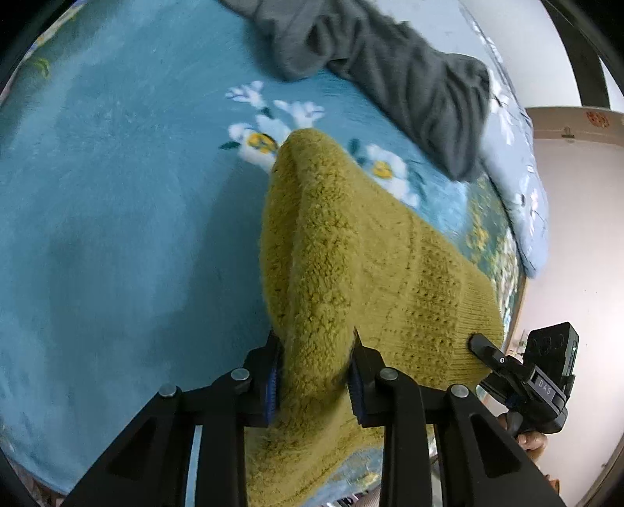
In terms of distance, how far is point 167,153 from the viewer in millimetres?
145

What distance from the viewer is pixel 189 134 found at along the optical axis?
151 millimetres

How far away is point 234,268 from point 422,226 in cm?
16.1

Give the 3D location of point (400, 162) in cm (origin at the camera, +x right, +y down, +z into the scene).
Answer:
(11.5, -13.2, 27.0)

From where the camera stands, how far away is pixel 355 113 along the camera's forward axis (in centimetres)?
22.8

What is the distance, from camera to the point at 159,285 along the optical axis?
0.158m

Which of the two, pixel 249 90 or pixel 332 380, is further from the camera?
pixel 249 90

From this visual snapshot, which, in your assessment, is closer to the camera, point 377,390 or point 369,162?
point 377,390

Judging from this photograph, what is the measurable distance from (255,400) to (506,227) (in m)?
0.762

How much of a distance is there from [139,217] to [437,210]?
36.6cm

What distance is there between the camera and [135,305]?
0.147 metres

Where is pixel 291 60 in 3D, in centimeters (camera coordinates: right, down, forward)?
(-1.8, -20.1, 17.0)

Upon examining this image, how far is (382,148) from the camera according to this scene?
25.3 centimetres

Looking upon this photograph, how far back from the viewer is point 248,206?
186 millimetres

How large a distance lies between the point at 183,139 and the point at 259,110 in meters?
0.072

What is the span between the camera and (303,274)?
0.097m

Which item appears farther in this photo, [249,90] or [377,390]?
[249,90]

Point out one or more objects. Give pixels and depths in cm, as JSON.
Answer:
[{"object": "blanket", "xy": [117, 195], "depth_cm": 12.9}]
